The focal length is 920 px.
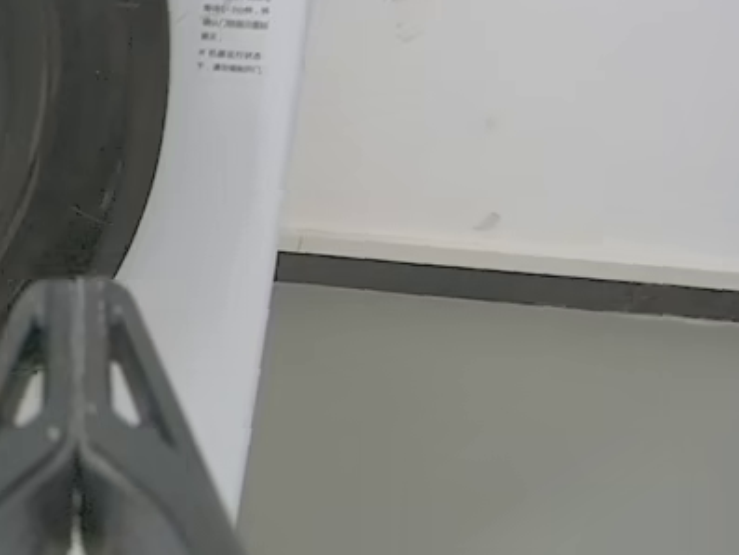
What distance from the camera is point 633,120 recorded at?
111.1 cm

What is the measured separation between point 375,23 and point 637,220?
1.251ft

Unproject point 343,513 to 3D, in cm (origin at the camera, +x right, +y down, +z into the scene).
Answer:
(-2.5, 20.9, 86.0)

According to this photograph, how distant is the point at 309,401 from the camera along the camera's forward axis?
0.986m

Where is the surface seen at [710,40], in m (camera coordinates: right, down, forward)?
(0.328, -0.241, 1.073)

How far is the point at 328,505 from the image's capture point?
0.864 metres

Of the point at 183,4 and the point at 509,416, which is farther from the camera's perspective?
the point at 509,416

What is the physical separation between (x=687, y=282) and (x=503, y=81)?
1.092 feet

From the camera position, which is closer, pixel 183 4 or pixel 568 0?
pixel 183 4

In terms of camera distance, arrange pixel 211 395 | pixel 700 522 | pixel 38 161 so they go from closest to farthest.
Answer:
pixel 38 161 → pixel 211 395 → pixel 700 522

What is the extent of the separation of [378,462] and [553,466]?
0.165 m

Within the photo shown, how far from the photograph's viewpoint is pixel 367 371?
1.044 meters

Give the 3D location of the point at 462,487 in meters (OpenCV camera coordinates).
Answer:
(0.078, 0.192, 0.923)

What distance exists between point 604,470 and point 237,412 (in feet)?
1.811

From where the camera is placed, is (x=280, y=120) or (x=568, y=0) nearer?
(x=280, y=120)

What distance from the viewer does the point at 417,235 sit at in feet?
3.802

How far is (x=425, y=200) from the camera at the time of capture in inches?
44.69

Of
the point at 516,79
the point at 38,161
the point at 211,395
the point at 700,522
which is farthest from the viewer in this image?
the point at 516,79

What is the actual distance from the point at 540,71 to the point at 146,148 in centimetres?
74.8

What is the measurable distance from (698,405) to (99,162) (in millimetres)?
848

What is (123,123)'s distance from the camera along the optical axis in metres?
0.382

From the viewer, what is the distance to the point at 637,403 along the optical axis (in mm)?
1083

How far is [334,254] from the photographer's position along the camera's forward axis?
1.163 metres
